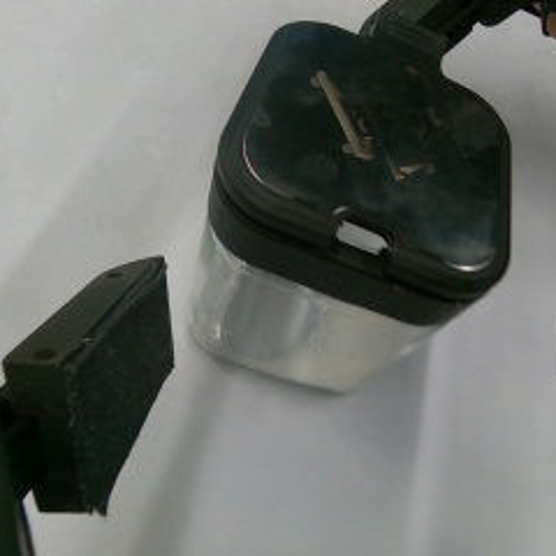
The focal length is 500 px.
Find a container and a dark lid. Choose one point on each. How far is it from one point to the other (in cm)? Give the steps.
Container: at (355, 239), depth ≈ 11.5 cm
Dark lid: at (362, 147), depth ≈ 12.3 cm
Gap in the image plane ≈ 2.4 cm
Depth gap = 12.3 − 11.5 = 0.8 cm
Total distance = √(gap in the image plane² + depth gap²) = √(2.4² + 0.8²) = 2.5 cm
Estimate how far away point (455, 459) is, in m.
0.187
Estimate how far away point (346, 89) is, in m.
0.132
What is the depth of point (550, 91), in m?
0.328
